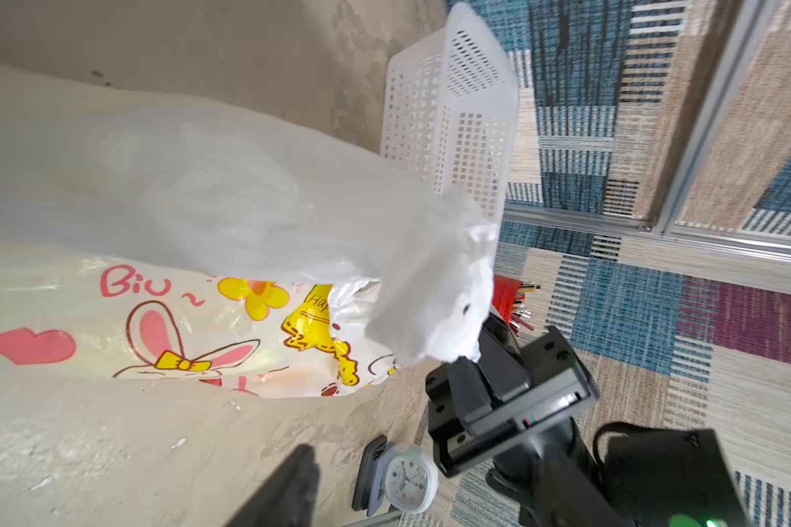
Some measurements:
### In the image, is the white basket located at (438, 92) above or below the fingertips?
above

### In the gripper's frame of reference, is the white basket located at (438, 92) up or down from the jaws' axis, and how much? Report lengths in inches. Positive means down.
-3

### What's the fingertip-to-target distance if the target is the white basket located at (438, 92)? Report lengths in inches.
13

